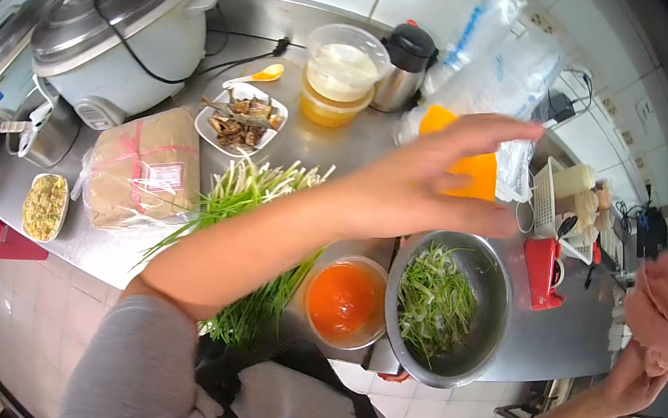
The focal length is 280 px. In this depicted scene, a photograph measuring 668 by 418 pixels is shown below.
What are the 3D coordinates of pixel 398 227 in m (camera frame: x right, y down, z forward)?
(0.037, 0.010, 0.154)

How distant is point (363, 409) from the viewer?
25.8cm

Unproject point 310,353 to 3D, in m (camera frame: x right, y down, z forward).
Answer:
(-0.026, 0.176, 0.303)

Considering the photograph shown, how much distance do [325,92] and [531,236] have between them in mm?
694

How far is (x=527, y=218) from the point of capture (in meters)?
0.672

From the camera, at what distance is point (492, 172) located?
1.273 ft

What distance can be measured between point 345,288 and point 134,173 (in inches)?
16.54

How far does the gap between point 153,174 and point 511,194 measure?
2.430 feet

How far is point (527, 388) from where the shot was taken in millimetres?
1460

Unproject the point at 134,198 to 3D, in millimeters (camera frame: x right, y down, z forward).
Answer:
(-326, -26, 365)

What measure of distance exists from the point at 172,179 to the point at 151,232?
12.5 cm

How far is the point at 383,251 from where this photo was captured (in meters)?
0.517

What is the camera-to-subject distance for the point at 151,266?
0.705ft

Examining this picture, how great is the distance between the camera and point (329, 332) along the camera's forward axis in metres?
0.464

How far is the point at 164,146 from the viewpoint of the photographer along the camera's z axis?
1.307 feet

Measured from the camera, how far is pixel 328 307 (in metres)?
0.469
